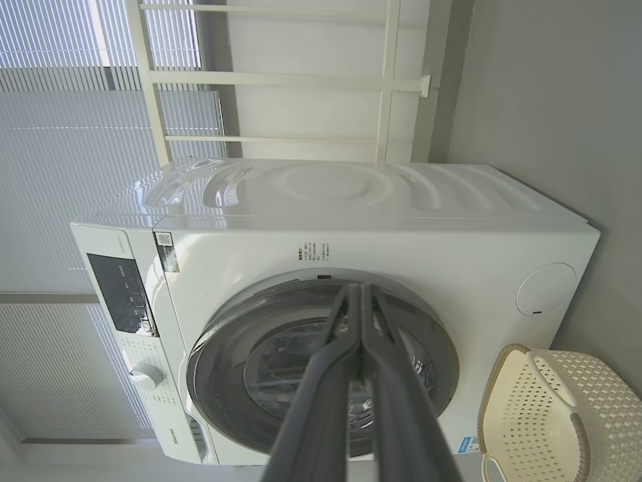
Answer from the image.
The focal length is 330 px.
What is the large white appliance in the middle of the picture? A front-loading washing machine
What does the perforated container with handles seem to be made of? It seems to be made of plastic.
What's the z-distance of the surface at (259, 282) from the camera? Approximately 44 cm.
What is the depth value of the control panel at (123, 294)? Approximately 46 cm.
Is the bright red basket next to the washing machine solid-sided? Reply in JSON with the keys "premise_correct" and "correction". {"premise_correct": false, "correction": "The basket is cream, not bright red, and its sides are full of small holes."}
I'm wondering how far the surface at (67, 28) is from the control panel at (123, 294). Approximately 110 cm.
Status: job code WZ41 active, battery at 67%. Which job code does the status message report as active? WZ41
